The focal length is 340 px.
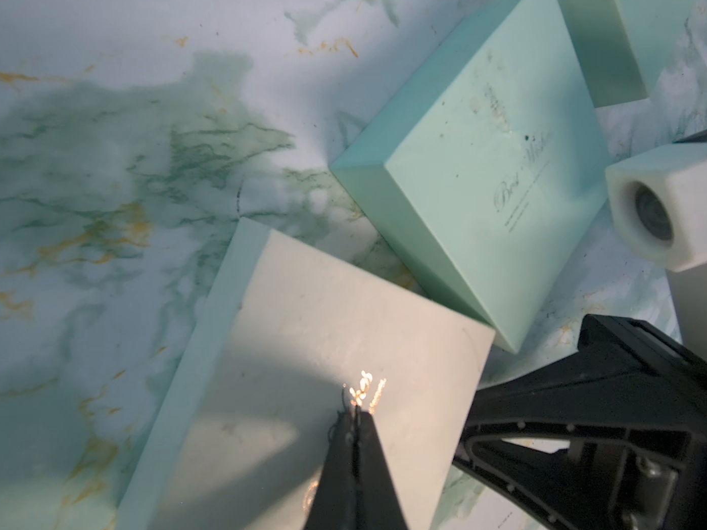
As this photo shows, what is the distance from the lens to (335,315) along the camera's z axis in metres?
0.092

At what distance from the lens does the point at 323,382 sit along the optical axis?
0.094 m

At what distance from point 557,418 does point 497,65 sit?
0.114 meters

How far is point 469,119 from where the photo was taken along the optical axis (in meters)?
0.105

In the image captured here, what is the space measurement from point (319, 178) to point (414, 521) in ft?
0.378

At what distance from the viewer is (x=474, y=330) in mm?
121

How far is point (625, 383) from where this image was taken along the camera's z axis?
0.419ft

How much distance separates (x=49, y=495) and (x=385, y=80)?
0.531 feet

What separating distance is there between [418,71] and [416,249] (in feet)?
0.219

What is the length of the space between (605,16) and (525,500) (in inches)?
7.38

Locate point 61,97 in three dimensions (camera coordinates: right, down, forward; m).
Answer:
(-0.074, -0.040, 0.082)

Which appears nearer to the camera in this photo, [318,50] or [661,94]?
[318,50]

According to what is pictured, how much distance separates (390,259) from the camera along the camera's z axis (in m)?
0.141

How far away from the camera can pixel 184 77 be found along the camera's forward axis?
0.308 feet

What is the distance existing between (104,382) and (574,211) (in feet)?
0.578

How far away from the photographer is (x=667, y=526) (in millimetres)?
110

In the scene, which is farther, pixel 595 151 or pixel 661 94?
pixel 661 94

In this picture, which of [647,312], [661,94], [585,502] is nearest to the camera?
[585,502]

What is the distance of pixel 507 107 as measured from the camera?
11.3 centimetres

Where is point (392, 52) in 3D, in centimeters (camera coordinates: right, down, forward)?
(1.5, -7.7, 12.6)

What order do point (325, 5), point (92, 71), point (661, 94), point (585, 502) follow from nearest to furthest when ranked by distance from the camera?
point (92, 71), point (325, 5), point (585, 502), point (661, 94)

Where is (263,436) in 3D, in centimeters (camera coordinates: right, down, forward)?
(-2.3, 4.0, 8.7)

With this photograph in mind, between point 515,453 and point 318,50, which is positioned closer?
point 318,50
